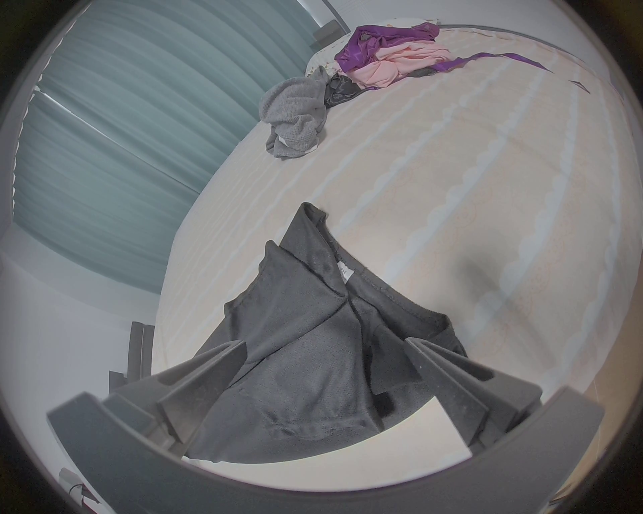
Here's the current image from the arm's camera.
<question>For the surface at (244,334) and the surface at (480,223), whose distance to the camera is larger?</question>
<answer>The surface at (244,334)</answer>
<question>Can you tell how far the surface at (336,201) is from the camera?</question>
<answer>0.212 metres</answer>
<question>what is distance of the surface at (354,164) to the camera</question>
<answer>0.219 metres</answer>
